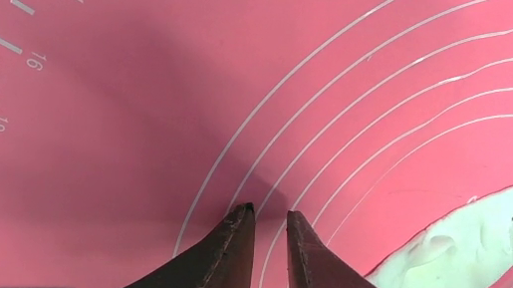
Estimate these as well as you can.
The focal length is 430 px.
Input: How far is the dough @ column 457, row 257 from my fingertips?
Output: Looks like 11.3 cm.
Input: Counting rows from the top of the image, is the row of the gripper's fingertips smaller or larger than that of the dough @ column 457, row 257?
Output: The row number is smaller for the gripper's fingertips.
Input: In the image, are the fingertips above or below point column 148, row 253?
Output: The fingertips appear above point column 148, row 253 in the image.
